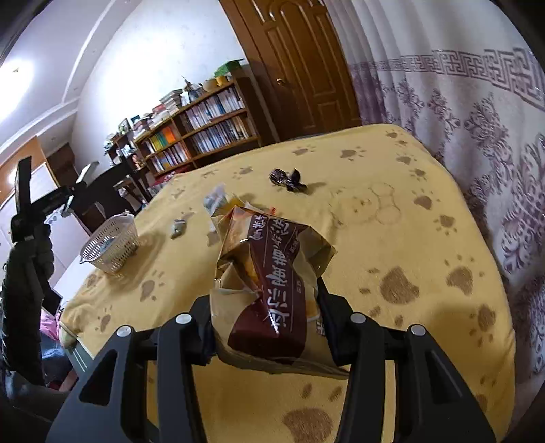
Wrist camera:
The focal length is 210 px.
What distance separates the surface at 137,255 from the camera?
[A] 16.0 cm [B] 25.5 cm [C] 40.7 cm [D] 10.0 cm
C
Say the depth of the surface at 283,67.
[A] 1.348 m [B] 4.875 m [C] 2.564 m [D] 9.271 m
A
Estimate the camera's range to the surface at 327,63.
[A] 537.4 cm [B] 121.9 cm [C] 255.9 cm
B
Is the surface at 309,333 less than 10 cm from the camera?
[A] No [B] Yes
B
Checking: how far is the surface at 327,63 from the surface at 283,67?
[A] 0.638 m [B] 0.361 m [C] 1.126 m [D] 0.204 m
B
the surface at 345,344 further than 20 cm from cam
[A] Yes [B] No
B
